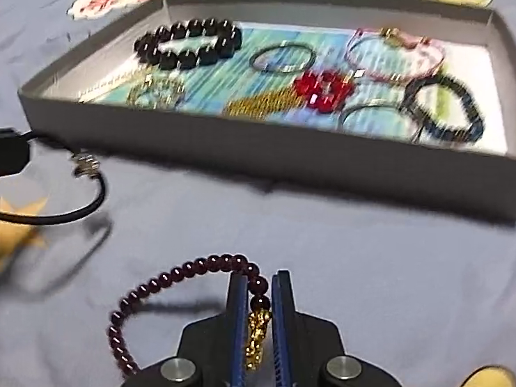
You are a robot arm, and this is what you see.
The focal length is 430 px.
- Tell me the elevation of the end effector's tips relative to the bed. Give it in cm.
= 2.5
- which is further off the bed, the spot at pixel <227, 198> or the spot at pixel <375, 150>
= spot at pixel <375, 150>
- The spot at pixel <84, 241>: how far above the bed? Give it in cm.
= 0.0
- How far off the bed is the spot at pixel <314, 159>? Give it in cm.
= 1.8
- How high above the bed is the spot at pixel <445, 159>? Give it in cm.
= 3.0
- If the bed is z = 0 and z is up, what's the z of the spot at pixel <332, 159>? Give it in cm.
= 2.0
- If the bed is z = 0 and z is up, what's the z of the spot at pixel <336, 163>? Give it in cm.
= 1.8
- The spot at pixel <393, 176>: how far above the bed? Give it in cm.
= 1.6
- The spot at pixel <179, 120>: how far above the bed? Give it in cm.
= 2.8
